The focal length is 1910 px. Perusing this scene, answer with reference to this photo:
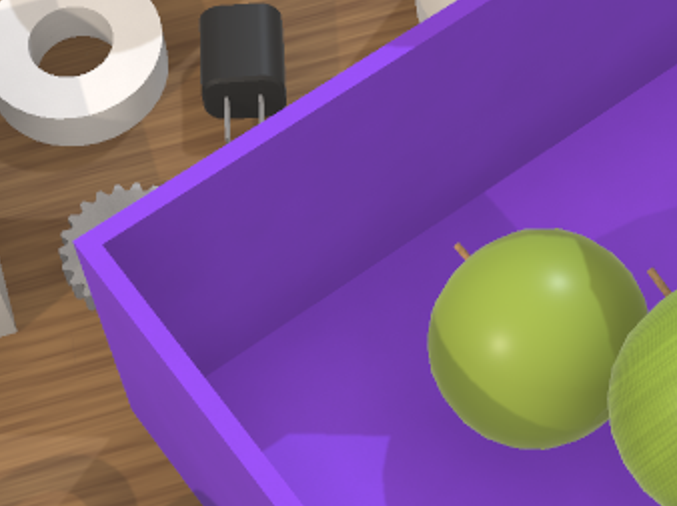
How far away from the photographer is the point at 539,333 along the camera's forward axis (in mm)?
586

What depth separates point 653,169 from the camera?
693 millimetres

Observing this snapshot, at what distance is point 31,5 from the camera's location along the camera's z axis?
0.72 m

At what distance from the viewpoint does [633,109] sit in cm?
70.6

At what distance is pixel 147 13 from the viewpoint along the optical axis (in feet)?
2.35

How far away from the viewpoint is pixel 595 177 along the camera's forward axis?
0.69 m
